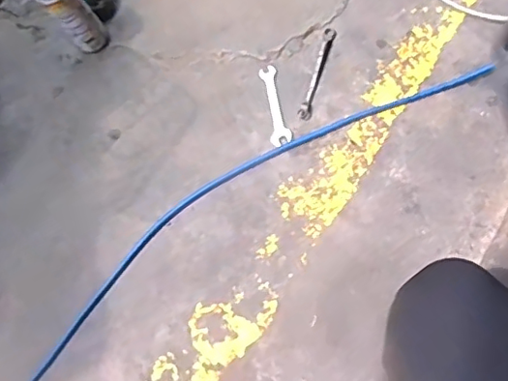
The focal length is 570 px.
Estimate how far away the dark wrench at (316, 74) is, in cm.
105.2
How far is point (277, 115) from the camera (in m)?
1.040
